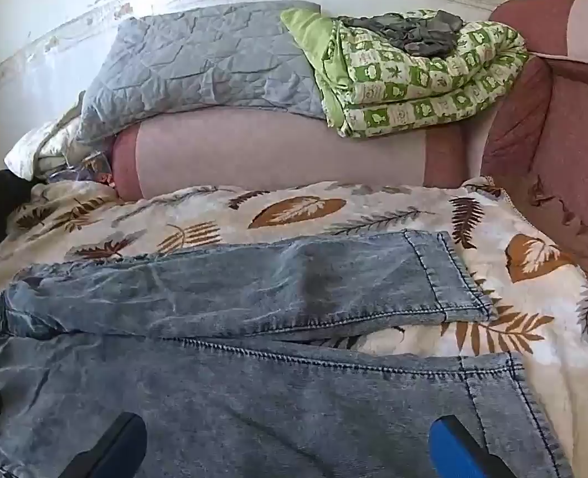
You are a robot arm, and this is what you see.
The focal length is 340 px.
3D distance between pixel (212, 233) and pixel (9, 413): 37.3 cm.
lens-to-pixel (9, 413) distance: 20.3 cm.
viewer distance to pixel (212, 233): 51.0 cm.
farthest of pixel (60, 217) and pixel (278, 296): Pixel (60, 217).
pixel (24, 314) distance from viewpoint: 30.5 cm.
